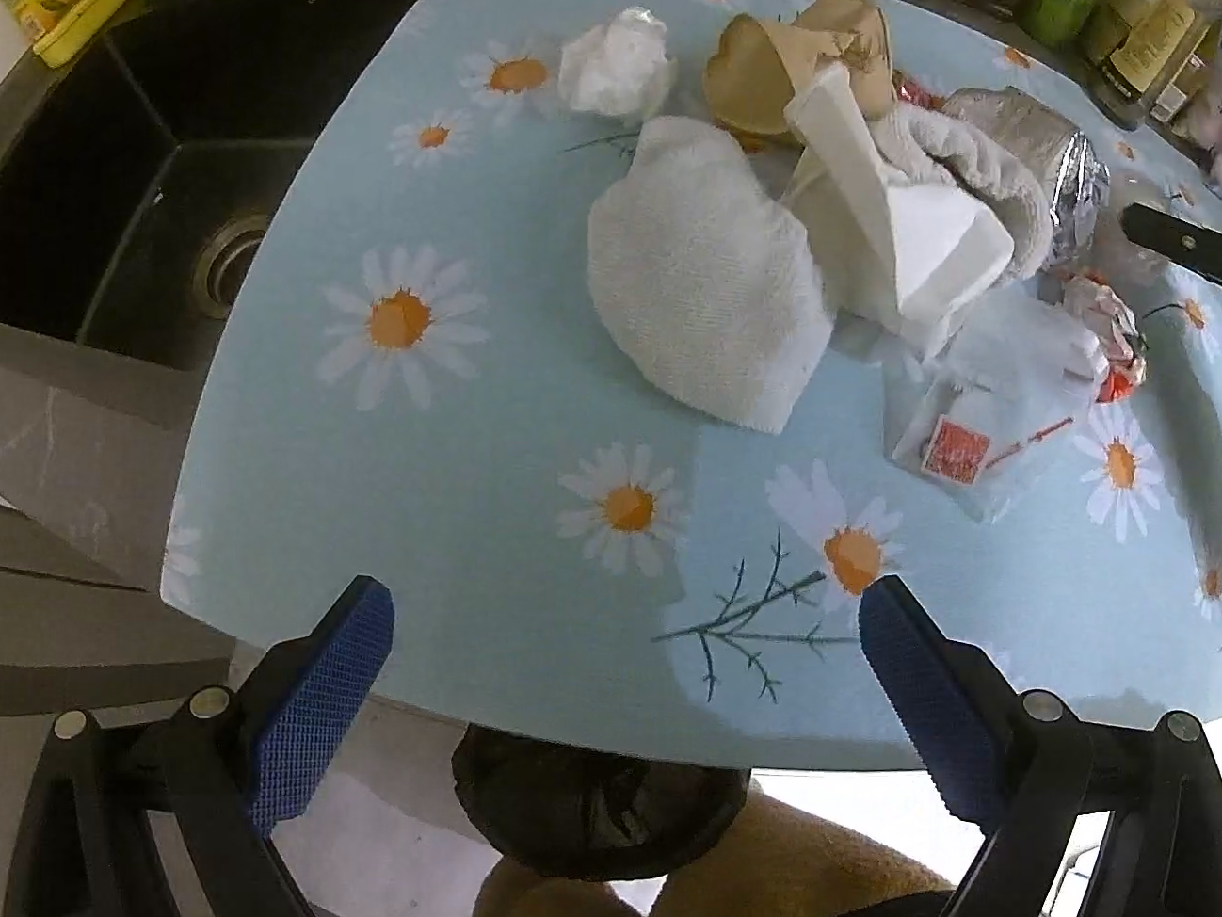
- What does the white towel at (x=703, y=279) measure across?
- 8.3 centimeters
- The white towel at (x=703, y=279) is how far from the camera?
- 15.5 centimeters
